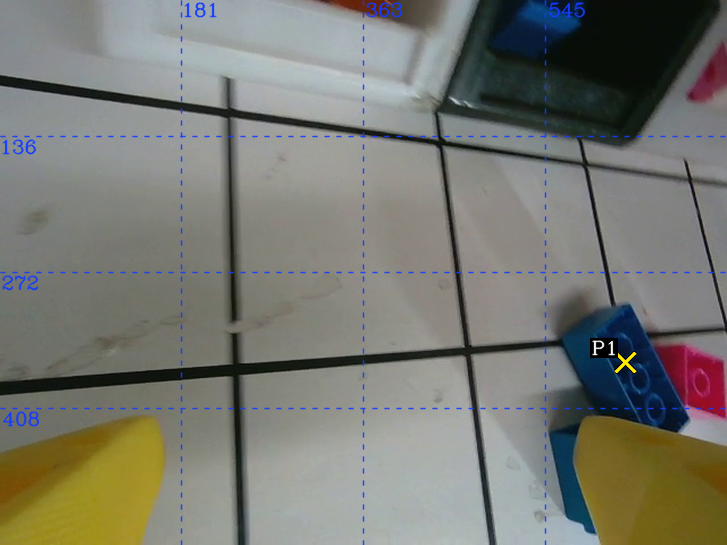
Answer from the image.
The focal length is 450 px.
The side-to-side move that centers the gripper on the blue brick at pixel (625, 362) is 12.4 cm to the right.
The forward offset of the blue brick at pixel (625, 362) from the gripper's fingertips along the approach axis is 10.3 cm.
